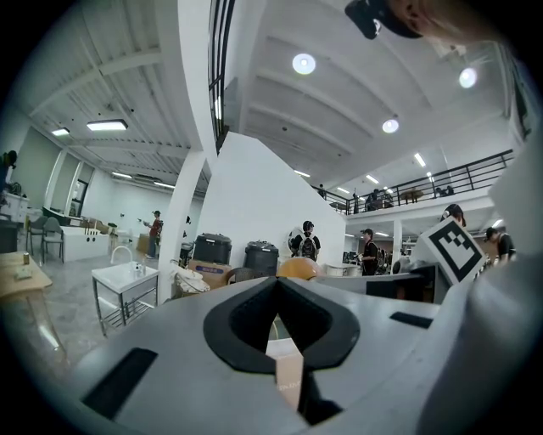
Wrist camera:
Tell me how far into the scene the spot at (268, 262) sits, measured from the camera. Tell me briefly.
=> 6.6 feet.
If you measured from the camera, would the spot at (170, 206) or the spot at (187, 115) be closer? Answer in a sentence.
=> The nearer one is the spot at (187, 115).
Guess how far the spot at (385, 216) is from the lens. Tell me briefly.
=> Maybe 12.4 feet.
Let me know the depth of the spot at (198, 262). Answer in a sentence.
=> I'd say 5.0 feet.
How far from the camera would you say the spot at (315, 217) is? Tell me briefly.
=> Somewhere near 10.6 feet.
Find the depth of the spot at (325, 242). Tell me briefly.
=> Somewhere near 10.6 feet.
